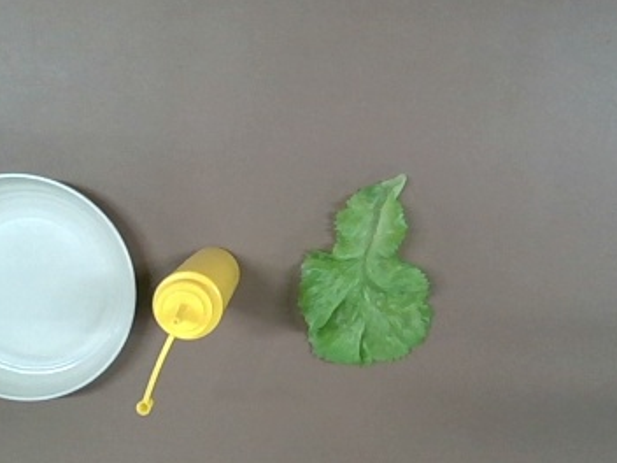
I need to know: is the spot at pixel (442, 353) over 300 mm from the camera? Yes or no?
Yes.
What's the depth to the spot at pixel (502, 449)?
Close to 61.6 cm.
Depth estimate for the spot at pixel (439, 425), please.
It's about 61.5 cm away.
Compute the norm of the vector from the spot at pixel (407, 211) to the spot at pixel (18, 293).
Approximately 35.1 cm.
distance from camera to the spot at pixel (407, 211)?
Around 59.3 cm.
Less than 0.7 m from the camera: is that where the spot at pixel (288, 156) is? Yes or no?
Yes.
